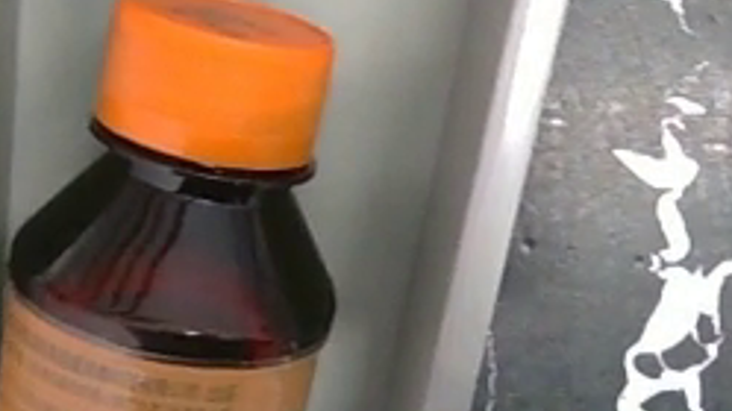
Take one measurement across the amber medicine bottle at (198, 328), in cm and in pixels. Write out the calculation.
Real size ~ 4.1 cm
Edges: (7, 305), (322, 343)
Apparent size = sqrt((322 - 7)**2 + (343 - 305)**2) = 317 px
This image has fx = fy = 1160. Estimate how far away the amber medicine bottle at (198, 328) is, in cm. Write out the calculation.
Depth = focal length * real size / apparent size = 1160 * 4.1 / 317 = 15.0 cm
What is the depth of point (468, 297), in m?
0.150
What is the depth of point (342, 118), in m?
0.176
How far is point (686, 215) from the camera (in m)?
0.190
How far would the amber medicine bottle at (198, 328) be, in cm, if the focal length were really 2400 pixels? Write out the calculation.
Depth = focal length * real size / apparent size = 2400 * 4.1 / 317 = 31.0 cm
